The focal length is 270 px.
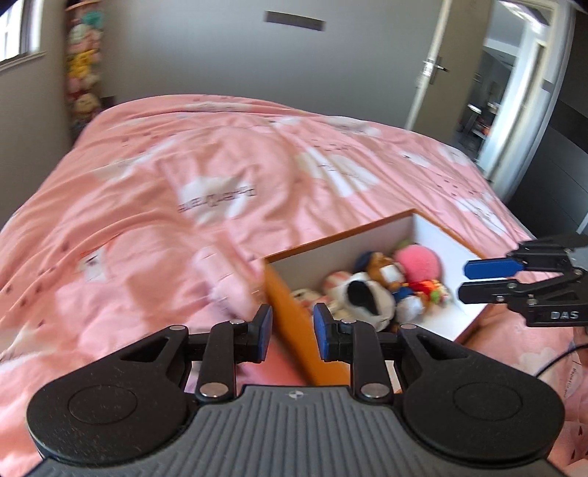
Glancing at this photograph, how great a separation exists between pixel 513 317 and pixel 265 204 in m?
0.50

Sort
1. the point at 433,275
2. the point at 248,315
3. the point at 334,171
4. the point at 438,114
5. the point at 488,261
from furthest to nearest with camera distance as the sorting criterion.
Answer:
the point at 438,114
the point at 334,171
the point at 433,275
the point at 248,315
the point at 488,261

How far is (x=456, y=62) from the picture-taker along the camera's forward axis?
1.57 metres

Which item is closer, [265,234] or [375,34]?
[265,234]

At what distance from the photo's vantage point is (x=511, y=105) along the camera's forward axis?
2.15 metres

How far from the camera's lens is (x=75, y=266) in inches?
13.72

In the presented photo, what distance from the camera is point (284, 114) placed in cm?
103.6

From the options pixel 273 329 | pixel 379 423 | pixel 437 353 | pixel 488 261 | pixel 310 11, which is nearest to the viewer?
pixel 379 423

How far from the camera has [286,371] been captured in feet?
0.96

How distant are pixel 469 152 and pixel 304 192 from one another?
394.0 cm

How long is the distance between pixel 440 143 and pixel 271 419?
4.773 feet

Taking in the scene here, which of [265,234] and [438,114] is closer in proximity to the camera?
[265,234]

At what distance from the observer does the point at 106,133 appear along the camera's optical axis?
0.70 metres

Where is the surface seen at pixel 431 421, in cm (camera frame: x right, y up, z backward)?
(2.9, -3.8, -4.5)

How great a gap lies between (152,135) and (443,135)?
7.929 ft

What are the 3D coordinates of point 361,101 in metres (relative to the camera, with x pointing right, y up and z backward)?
(0.526, 1.153, -1.936)

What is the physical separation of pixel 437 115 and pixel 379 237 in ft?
7.11

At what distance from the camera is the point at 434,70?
158.6 centimetres

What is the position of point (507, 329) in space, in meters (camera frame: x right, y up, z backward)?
(0.302, -0.120, -0.292)

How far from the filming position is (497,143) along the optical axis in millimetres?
2499

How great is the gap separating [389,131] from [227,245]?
101.5 centimetres

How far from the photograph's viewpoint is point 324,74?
1774 millimetres

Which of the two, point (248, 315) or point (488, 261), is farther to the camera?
point (248, 315)
